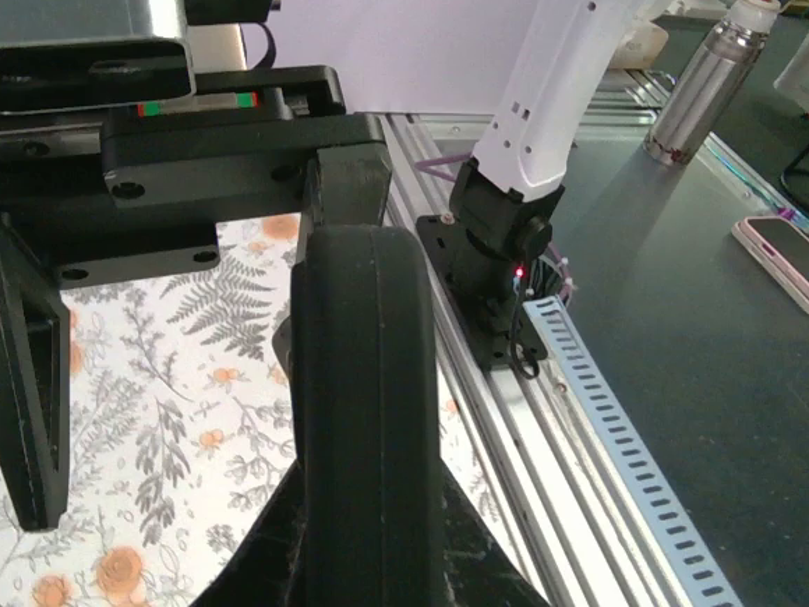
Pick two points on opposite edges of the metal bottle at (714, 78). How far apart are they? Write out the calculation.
True size ~ 6.8 cm
Opposite edges: (690, 62), (735, 92)
Apparent size = sqrt((735 - 690)**2 + (92 - 62)**2) = 54 px
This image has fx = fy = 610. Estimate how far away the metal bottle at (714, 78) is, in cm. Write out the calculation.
Distance = focal length * true size / apparent size = 610 * 6.8 / 54 = 76.8 cm
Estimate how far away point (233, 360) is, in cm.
50.4
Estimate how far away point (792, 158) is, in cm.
250.2
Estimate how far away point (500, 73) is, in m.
0.824
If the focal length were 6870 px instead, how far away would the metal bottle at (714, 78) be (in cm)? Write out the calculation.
Distance = focal length * true size / apparent size = 6870 * 6.8 / 54 = 865.1 cm
